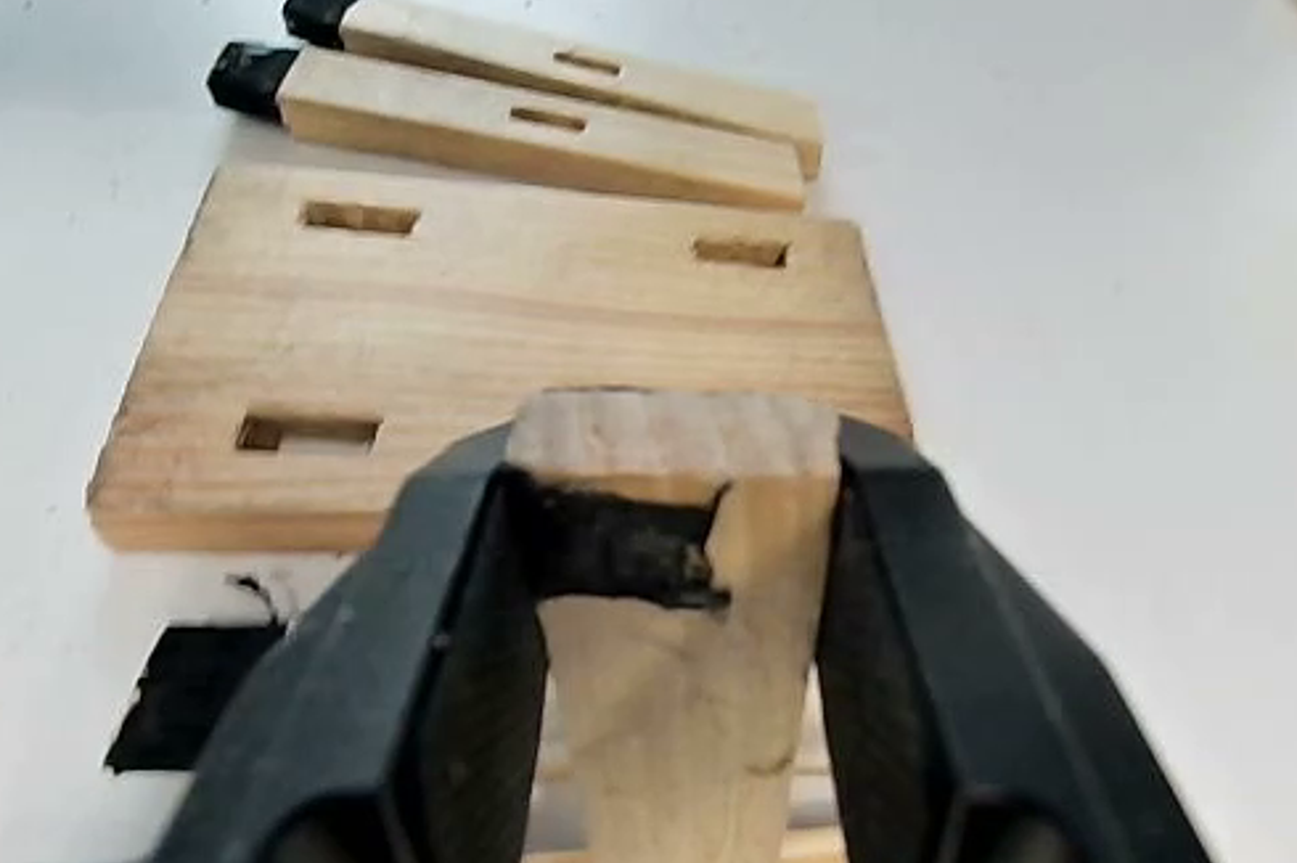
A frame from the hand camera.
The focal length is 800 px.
Query: Can the hand, opened 70mm, get around the black strip near (250, 72)?
1. Yes 2. No
Result: 1
